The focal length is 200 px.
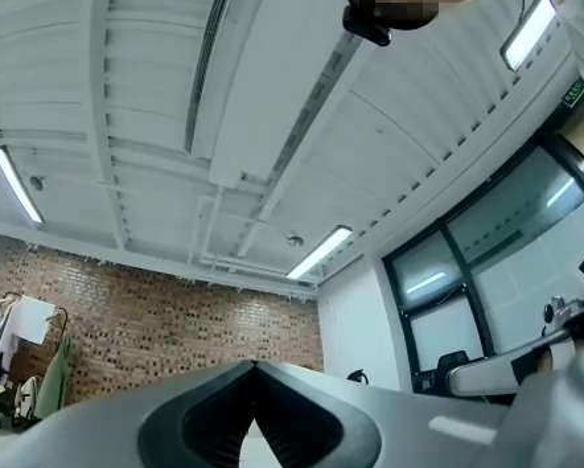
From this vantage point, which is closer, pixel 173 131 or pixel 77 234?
pixel 173 131

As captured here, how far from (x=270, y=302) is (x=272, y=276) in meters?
0.451

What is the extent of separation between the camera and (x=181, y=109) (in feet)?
4.454

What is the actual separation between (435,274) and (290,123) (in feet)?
7.571

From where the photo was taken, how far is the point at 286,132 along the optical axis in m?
1.406

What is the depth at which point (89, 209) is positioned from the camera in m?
1.826

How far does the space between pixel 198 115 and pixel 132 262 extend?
2.288 m

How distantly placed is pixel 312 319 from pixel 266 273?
47.59 inches

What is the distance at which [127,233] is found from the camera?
231.0 centimetres

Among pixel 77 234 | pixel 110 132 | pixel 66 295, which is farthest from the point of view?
pixel 77 234

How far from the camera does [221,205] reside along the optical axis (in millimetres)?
2224

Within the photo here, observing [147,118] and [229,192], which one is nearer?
[147,118]

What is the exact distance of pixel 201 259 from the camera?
99.10 inches

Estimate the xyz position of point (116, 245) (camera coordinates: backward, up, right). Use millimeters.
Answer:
(-2291, -82, -2609)

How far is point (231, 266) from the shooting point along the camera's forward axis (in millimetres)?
2732

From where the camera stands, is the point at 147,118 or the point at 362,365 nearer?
the point at 147,118

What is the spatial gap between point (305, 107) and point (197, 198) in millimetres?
1443

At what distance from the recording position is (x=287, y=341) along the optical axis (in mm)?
2782

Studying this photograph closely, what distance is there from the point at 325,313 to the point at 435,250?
1.906 metres

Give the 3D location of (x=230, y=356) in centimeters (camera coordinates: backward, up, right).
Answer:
(-222.9, -162.0, -77.1)

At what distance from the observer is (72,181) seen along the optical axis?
1.470m

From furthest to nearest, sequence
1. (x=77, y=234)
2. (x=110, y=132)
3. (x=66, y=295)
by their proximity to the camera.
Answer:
1. (x=77, y=234)
2. (x=66, y=295)
3. (x=110, y=132)

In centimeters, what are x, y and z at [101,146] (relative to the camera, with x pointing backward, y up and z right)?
(-125.6, 89.0, -165.1)
